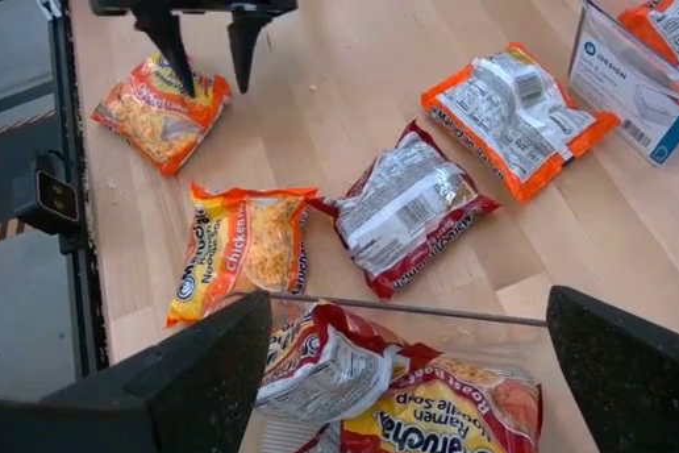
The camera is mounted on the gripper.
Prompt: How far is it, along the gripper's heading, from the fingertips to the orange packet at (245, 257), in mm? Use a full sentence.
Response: Only counting the approach direction, the orange packet at (245, 257) is forward of the fingertip plane by 227 mm.

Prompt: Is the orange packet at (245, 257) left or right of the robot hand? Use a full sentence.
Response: The lateral correction needed for the orange packet at (245, 257) is to the left.

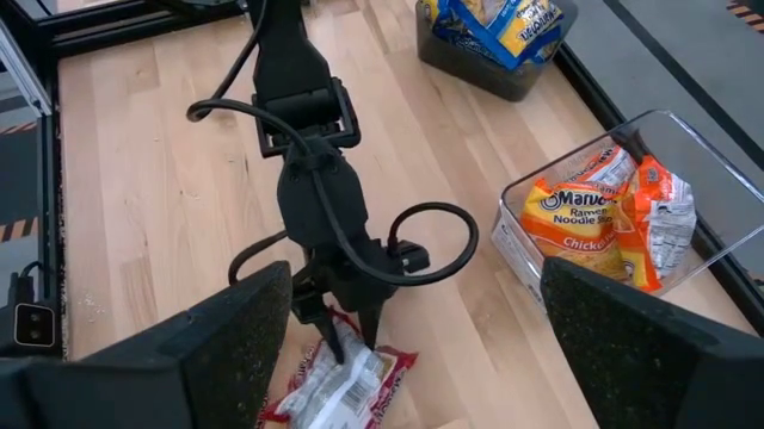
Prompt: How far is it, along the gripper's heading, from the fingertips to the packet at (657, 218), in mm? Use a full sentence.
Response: Only counting the approach direction, the packet at (657, 218) is forward of the fingertip plane by 225 mm.

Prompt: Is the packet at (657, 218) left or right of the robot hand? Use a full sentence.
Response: The lateral correction needed for the packet at (657, 218) is to the right.

